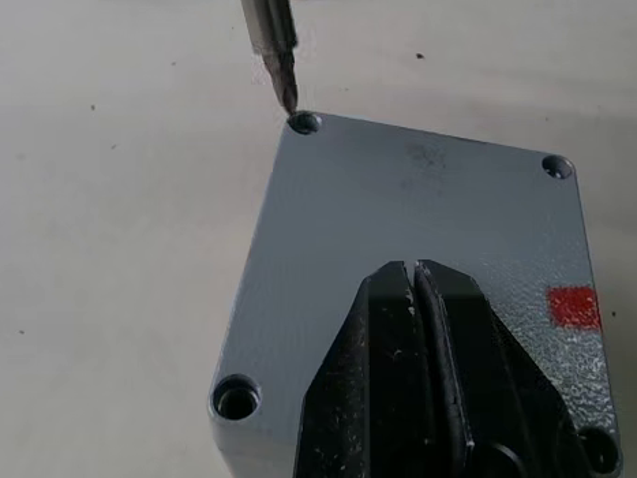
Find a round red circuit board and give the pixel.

No round red circuit board in view, so I can't say.

Is the lid @ (388, 238) or the spot at pixel (443, 83) the nearer one?

Comparing how far the lid @ (388, 238) and the spot at pixel (443, 83) are from the camera, the nearer is the lid @ (388, 238).

Tell me which of the spot at pixel (562, 219) and the spot at pixel (296, 361) is more distant from the lens.

As for the spot at pixel (562, 219) and the spot at pixel (296, 361), the farther away is the spot at pixel (562, 219).

